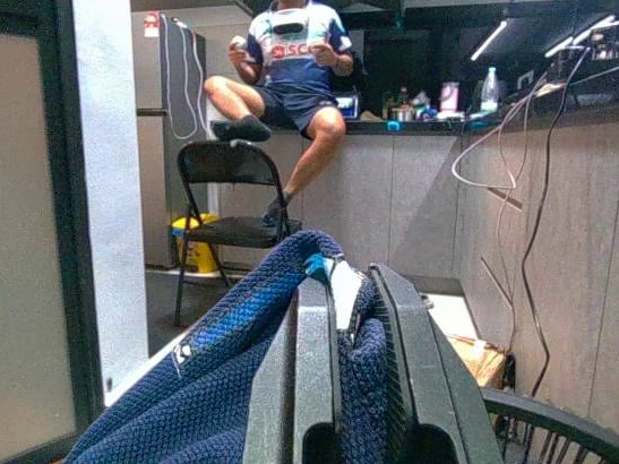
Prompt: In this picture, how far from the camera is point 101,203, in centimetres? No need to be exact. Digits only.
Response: 105

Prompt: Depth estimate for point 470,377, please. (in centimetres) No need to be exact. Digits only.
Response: 8

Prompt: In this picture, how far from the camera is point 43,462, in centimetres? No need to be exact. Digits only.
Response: 101

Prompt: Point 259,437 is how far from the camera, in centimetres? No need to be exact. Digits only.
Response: 7

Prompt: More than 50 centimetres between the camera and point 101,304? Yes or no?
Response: Yes

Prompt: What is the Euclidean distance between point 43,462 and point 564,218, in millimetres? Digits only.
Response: 1177

